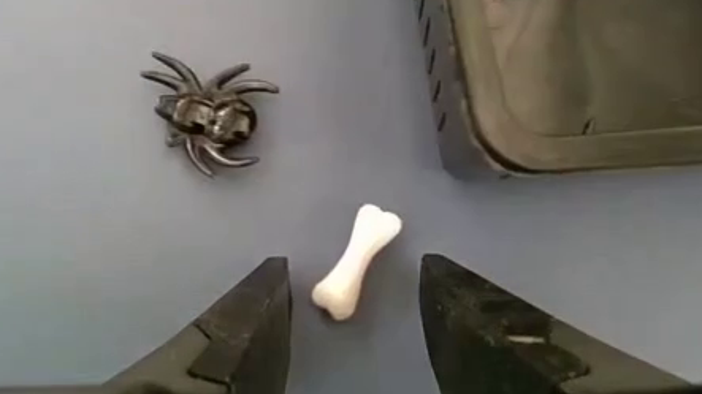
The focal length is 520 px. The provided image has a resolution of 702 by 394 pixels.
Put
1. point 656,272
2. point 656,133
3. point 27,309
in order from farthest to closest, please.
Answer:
point 656,272 → point 27,309 → point 656,133

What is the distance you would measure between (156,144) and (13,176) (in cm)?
3.2

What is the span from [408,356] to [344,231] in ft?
0.098

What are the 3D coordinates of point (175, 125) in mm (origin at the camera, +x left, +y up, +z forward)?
(40, 16, 115)

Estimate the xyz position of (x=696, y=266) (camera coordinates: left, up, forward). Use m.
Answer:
(-0.078, -0.016, 0.124)

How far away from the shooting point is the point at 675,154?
0.225 feet

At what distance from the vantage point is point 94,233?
0.356 feet

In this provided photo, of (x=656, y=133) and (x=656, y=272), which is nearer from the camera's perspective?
(x=656, y=133)

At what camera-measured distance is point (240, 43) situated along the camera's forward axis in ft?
0.407

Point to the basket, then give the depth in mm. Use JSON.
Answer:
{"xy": [621, 60], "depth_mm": 134}

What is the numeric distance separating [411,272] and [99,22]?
0.314 feet

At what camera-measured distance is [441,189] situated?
0.397ft

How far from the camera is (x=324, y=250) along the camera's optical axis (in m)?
0.114

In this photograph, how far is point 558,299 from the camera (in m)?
0.118

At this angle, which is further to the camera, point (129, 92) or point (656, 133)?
point (129, 92)

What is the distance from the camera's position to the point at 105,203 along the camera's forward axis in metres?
0.110

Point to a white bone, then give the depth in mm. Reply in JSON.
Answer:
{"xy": [360, 263], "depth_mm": 112}

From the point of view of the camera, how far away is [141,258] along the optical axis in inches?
4.27

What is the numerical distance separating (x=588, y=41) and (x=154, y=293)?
120 mm

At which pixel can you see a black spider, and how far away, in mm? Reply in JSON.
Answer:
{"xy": [206, 111], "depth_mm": 116}
